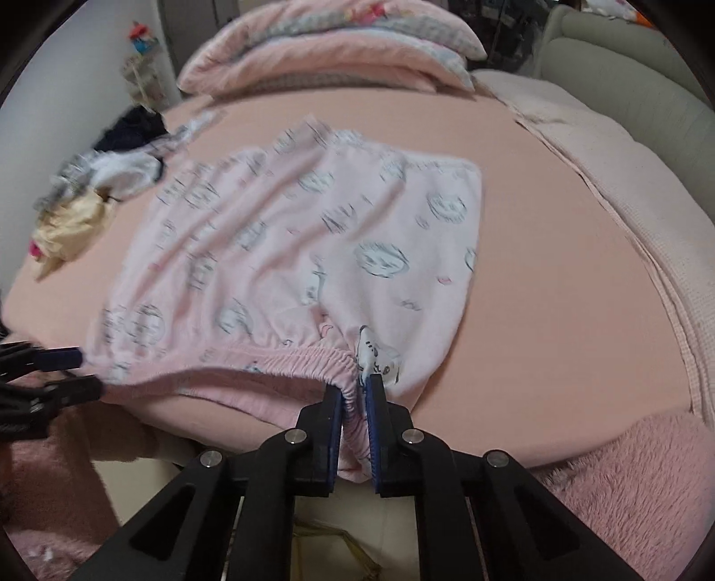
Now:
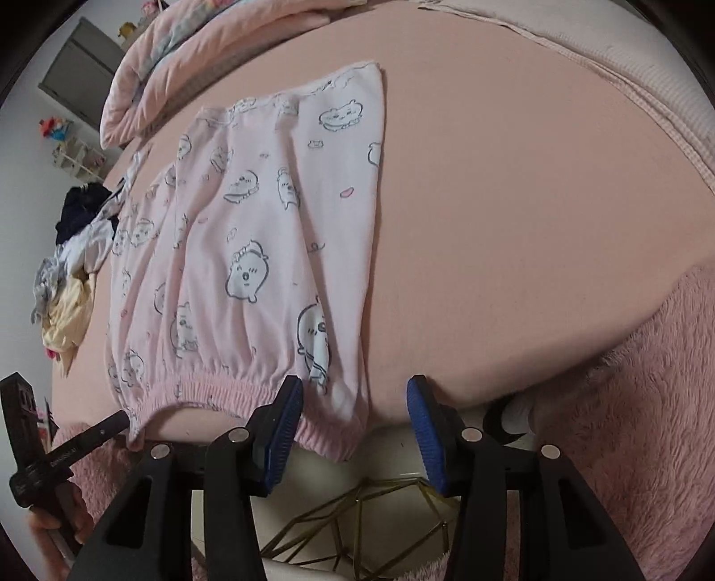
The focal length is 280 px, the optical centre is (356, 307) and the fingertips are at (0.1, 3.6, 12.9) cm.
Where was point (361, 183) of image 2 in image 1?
[458, 279]
